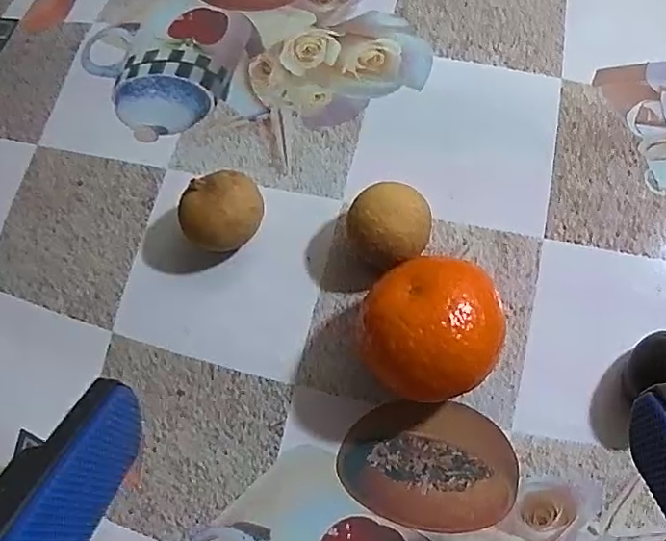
| the spot at x=635, y=480 distance from viewpoint (cm) | 15.5 |
| the spot at x=12, y=299 camera distance (cm) | 20.3 |
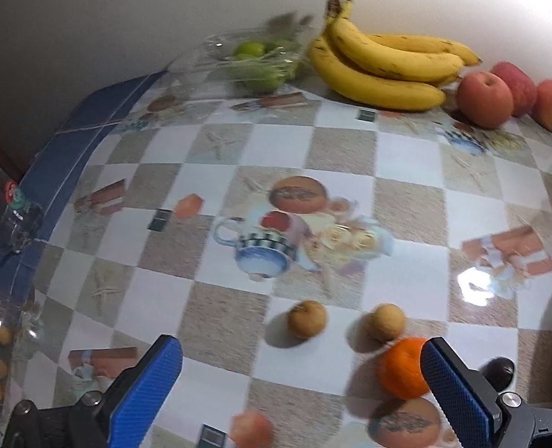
| the spot at x=395, y=366 distance from viewpoint (cm) | 14.0 |
| the spot at x=366, y=52 camera distance (cm) | 26.9 |
